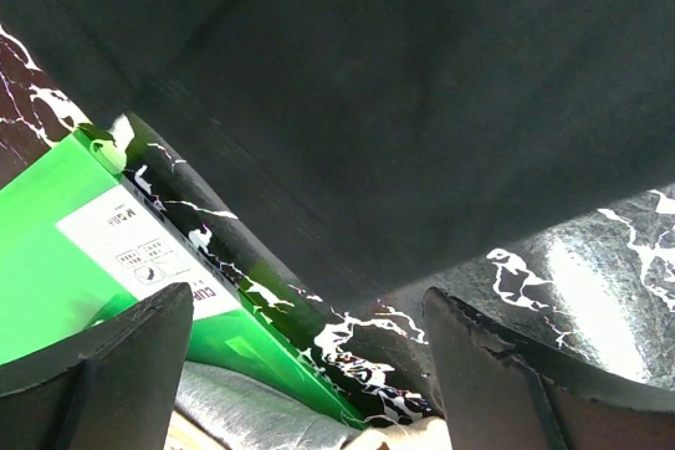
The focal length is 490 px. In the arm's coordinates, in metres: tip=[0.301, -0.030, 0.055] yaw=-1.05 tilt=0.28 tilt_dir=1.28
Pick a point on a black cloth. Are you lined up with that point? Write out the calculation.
Black cloth: pixel (402, 105)
Going straight down, the gripper lands at: (332, 214)
Offset right in the picture ≈ 0.021 m
Offset up in the picture ≈ 0.047 m
Picture right, in the arm's axes = (cos(yaw), sin(yaw)) = (cos(-1.05), sin(-1.05)) = (0.498, -0.867)
Picture up, in the arm's axes = (-sin(yaw), cos(yaw)) = (0.867, 0.498)
Move = offset right · picture right + offset up · picture up = 0.021 · (0.498, -0.867) + 0.047 · (0.867, 0.498) = (0.051, 0.005) m
Goal = tip + move = (0.301, -0.030) + (0.051, 0.005) = (0.352, -0.025) m
Length of the move = √(0.051² + 0.005²) = 0.051 m
Lined up (within 0.02 m)? 0.051 ≥ 0.02, so no
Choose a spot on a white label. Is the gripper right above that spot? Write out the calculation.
White label: pixel (117, 231)
Going straight down, the gripper lands at: (332, 214)
Offset right in the picture ≈ -0.086 m
Offset up in the picture ≈ -0.013 m
Picture right, in the arm's axes = (cos(yaw), sin(yaw)) = (cos(-1.05), sin(-1.05)) = (0.498, -0.867)
Picture up, in the arm's axes = (-sin(yaw), cos(yaw)) = (0.867, 0.498)
Move = offset right · picture right + offset up · picture up = -0.086 · (0.498, -0.867) + (-0.013) · (0.867, 0.498) = (-0.054, 0.068) m
Goal = tip + move = (0.301, -0.030) + (-0.054, 0.068) = (0.247, 0.038) m
Length of the move = √((-0.054)² + 0.068²) = 0.087 m
Lined up (within 0.02 m)? 0.087 ≥ 0.02, so no
